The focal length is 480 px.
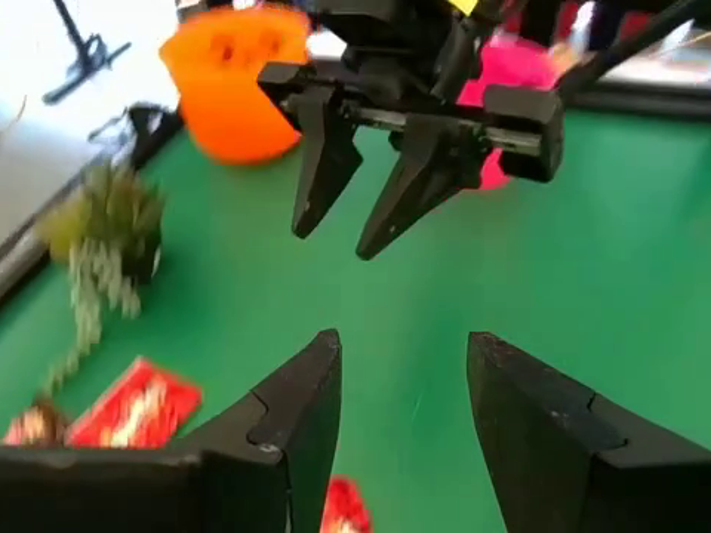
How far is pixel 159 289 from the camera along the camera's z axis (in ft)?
1.559

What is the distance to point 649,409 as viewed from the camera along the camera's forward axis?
1.208 feet

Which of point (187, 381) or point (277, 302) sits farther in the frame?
point (277, 302)

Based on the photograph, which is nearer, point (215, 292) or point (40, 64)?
point (215, 292)

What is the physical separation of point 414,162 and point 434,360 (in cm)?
21.1

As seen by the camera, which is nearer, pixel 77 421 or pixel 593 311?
pixel 77 421

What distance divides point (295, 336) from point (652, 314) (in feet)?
1.040

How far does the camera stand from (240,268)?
48.9 centimetres

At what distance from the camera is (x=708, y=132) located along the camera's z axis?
0.603 meters

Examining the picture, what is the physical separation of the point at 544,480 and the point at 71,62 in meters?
3.564

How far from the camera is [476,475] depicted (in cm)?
34.1

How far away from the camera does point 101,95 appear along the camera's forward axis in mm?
2611

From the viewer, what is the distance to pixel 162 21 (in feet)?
10.753

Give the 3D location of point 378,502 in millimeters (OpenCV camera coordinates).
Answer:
(16, 165, 333)

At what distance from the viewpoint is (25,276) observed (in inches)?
19.40

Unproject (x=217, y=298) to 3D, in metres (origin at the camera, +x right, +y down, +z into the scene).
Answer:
(-0.135, 0.031, 0.464)
